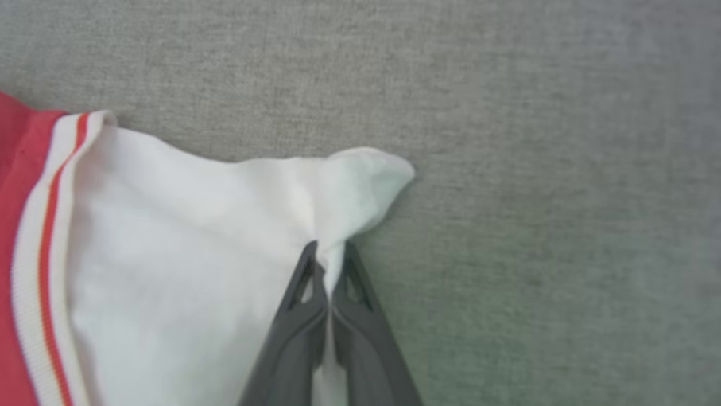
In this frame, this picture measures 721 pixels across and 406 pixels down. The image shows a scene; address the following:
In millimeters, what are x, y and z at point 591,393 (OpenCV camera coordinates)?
(56, 46, 94)

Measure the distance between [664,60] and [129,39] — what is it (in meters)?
0.16

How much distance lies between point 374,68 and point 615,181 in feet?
0.23

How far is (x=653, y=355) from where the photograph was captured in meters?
0.10

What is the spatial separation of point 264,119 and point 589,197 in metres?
0.09

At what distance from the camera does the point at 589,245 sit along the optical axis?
10.0 cm

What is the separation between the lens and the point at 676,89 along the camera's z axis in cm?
10.6

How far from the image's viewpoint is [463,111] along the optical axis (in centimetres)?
10.8

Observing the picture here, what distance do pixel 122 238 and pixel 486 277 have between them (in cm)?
9.6

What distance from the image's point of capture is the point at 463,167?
0.345 ft

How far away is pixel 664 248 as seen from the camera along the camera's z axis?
0.10 metres

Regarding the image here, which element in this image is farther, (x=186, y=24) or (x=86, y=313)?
(x=186, y=24)

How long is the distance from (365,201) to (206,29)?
0.08m

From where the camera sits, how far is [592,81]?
0.11 metres

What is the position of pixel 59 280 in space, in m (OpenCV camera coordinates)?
(-0.077, 0.020, 0.090)

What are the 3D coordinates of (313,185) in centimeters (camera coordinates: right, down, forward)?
(-1.2, -0.5, 10.1)

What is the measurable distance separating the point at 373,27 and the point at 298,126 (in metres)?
0.04

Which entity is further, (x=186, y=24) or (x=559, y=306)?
(x=186, y=24)

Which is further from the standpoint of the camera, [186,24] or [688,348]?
[186,24]

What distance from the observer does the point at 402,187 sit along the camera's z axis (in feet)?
0.34

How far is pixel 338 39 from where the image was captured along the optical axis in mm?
115
